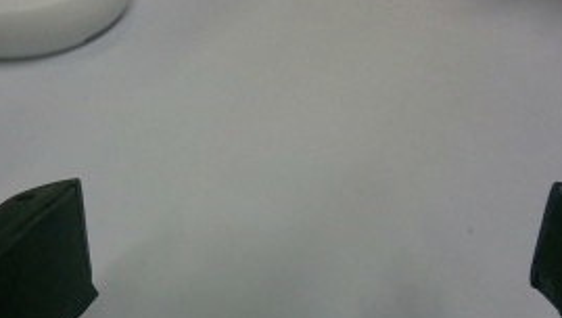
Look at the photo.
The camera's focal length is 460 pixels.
The camera sees point (287, 147) at a depth of 20.6 cm.
Point (155, 153) lies at roughly 20.0 cm from the camera.
The photo places point (485, 53) at a depth of 26.4 cm.
By my estimate, point (40, 141) is 20.1 cm from the camera.
Comparing point (356, 82) with point (418, 298), the nearer to the camera is point (418, 298).
From the lens, point (138, 250) is about 16.7 cm away.
The Euclidean distance from point (138, 250) to point (356, 82) measures 13.9 cm.
